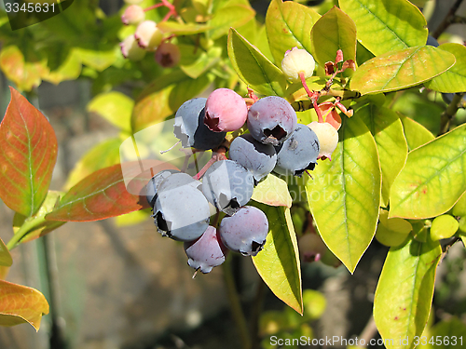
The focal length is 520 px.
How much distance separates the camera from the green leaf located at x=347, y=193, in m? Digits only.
0.136
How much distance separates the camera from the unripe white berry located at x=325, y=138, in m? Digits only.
0.126
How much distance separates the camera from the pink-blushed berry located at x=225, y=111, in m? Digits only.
0.114
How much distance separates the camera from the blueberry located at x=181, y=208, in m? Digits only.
0.115
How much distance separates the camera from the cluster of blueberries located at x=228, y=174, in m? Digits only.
0.115
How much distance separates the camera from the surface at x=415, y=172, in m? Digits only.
0.141
